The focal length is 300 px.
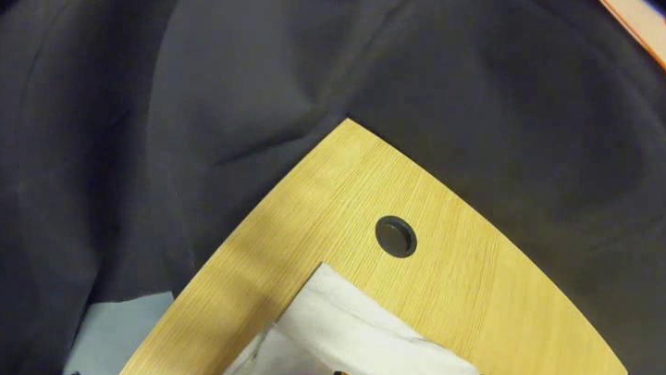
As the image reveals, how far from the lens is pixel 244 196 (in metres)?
0.385

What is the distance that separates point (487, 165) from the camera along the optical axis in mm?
343

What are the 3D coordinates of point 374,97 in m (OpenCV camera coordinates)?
(0.051, -0.131, 0.360)

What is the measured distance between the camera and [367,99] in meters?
0.367

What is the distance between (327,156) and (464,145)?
0.171 m

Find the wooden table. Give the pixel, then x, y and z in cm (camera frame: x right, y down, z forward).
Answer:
(478, 281), at (19.2, 13.0, 33.3)

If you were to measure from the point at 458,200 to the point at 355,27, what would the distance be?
293 millimetres

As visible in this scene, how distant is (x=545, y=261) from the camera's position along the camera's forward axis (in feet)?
1.235

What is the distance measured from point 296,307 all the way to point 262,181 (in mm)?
201

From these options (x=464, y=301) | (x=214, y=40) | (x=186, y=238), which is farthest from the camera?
(x=186, y=238)

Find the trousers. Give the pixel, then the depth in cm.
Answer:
[386, 356], 23.3 cm

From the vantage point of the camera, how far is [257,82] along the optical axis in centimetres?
29.6

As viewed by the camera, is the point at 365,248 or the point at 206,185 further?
the point at 206,185

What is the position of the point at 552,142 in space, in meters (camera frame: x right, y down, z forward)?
(0.240, -0.073, 0.262)

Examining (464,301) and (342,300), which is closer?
(342,300)

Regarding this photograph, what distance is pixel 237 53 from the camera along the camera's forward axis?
269mm

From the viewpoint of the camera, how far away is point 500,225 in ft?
1.290

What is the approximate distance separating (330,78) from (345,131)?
10.0 centimetres

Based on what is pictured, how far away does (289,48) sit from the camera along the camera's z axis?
0.906 ft
